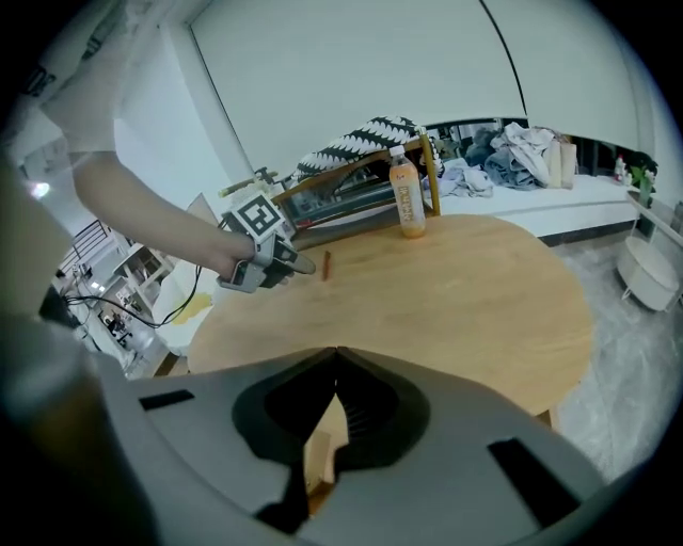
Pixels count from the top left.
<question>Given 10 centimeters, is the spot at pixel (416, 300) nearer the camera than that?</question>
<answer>no</answer>
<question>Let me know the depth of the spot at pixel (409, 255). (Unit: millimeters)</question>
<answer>Its depth is about 349 millimeters.</answer>
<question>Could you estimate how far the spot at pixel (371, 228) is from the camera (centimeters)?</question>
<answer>Its depth is about 53.8 centimeters.</answer>
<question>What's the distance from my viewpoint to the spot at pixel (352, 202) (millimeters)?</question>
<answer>Estimated at 1073 millimeters.</answer>
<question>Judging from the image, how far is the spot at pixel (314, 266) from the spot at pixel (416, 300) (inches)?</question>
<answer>It's about 8.3 inches.</answer>
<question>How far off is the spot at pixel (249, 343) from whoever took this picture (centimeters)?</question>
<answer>31.2 centimeters.</answer>
